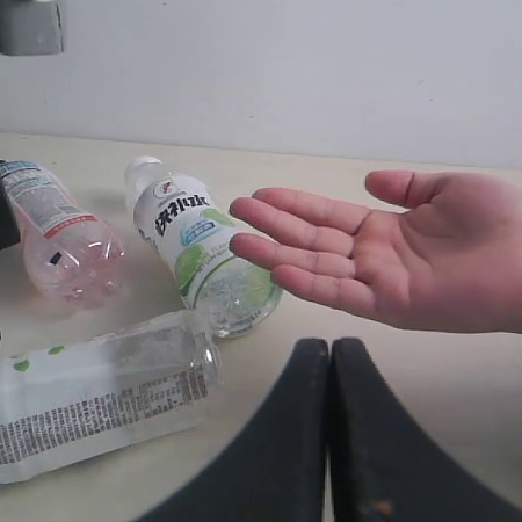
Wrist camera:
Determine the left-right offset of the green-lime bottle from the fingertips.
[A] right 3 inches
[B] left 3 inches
[B]
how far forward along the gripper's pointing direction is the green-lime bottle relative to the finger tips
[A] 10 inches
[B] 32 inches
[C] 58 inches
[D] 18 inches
[A]
